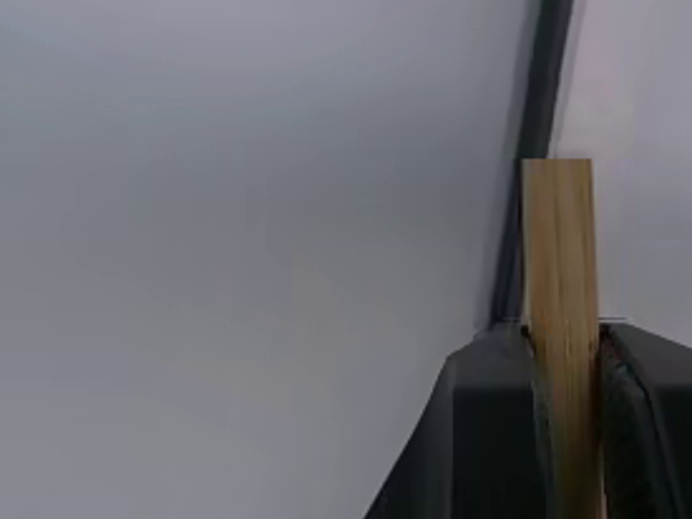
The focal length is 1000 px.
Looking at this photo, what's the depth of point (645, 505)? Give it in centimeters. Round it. 7 centimeters
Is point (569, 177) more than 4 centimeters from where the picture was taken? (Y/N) Y
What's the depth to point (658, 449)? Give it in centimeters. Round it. 7 centimeters
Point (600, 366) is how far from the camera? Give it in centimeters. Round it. 9 centimeters
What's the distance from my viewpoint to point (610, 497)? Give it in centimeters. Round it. 8 centimeters
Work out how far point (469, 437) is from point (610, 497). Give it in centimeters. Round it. 2 centimeters
